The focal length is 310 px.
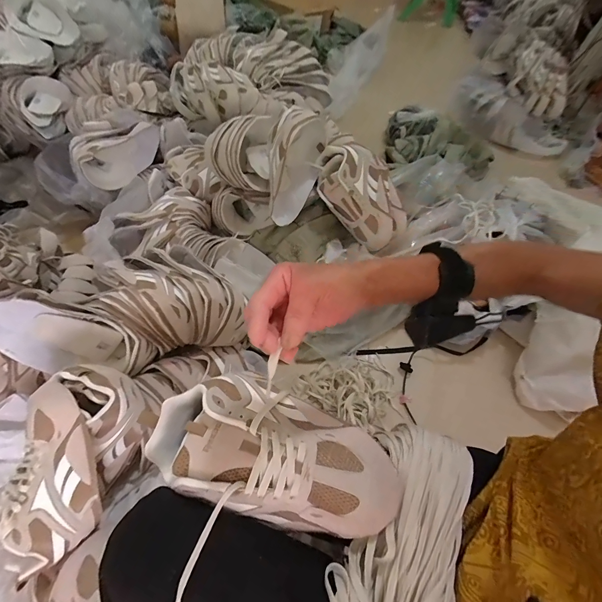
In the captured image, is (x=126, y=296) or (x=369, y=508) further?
(x=126, y=296)

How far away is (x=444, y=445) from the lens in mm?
375

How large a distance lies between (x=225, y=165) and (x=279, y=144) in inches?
6.02

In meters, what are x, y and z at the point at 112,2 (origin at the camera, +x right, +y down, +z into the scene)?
(-0.874, -1.385, 1.436)

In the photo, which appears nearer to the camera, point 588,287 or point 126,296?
point 588,287

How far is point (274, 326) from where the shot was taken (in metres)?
0.267

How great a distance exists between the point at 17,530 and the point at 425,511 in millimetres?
531

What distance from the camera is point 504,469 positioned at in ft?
1.081

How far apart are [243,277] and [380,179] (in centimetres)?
41.9

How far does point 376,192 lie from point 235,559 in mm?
718

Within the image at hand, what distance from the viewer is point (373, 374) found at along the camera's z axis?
0.776 metres

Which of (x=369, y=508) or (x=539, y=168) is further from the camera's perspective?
(x=539, y=168)

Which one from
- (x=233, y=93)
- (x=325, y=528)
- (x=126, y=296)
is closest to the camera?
(x=325, y=528)

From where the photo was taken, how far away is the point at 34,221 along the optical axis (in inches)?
39.78

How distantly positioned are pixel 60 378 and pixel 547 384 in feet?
3.229

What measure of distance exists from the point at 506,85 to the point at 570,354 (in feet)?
4.306

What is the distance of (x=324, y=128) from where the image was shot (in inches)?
28.78

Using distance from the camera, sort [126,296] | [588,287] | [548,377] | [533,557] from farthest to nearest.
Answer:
[548,377], [126,296], [588,287], [533,557]

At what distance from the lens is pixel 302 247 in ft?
2.613

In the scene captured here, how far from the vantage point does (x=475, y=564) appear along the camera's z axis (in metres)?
0.282

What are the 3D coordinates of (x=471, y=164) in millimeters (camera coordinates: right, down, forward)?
(674, -541, 1228)

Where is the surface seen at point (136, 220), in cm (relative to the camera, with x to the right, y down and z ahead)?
(-41.7, -20.5, 78.8)

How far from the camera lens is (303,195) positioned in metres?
0.783
